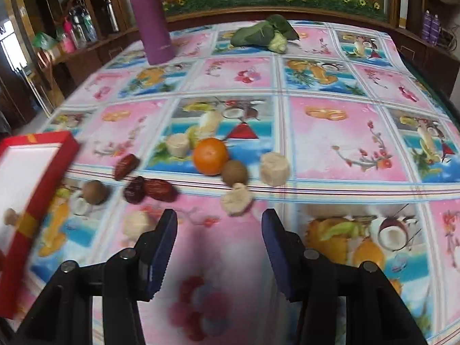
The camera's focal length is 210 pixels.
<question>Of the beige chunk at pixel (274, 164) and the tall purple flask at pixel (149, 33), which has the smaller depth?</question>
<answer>the beige chunk</answer>
